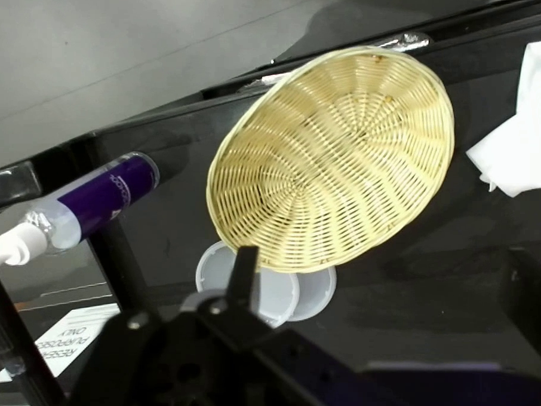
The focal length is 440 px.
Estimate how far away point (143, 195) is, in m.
0.45
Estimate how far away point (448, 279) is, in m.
0.45
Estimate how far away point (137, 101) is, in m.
1.35
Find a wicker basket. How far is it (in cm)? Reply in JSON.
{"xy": [331, 165], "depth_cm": 42.8}
